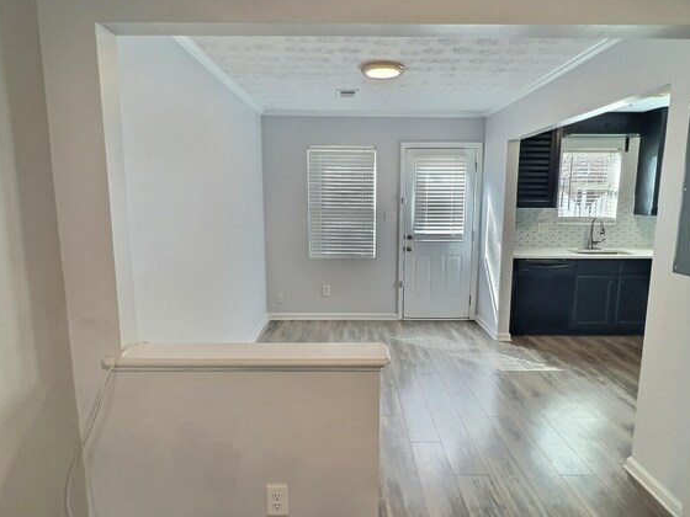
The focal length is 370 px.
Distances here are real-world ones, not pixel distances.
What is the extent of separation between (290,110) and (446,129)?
1.83 metres

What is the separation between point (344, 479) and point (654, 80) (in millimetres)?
2396

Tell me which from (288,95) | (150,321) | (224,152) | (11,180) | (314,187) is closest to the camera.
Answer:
(11,180)

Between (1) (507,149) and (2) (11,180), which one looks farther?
(1) (507,149)

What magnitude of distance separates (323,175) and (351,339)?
1929 millimetres

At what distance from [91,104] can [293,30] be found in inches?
27.0

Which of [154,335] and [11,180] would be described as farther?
[154,335]

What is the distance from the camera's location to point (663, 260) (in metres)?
1.85

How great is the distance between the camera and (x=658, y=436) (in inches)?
74.3

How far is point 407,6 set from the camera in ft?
3.79

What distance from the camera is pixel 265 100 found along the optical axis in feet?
12.5

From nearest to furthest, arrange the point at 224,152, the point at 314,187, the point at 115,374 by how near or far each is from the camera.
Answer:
the point at 115,374
the point at 224,152
the point at 314,187

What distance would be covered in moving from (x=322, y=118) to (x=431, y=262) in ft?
7.07

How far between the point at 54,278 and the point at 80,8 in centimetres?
86

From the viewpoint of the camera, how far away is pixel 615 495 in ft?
6.19

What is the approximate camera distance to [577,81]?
8.41ft

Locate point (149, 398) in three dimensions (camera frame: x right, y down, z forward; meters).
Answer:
(-0.70, 0.50, 1.35)

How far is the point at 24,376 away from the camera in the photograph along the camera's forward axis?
117cm

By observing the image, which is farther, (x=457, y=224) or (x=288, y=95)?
(x=457, y=224)

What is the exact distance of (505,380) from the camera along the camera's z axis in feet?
10.1

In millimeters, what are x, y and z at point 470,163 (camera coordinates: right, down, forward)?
(1486, -1132, 4408)

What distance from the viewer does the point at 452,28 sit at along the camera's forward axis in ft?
3.91

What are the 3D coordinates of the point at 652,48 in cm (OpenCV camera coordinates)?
(157, -107, 189)
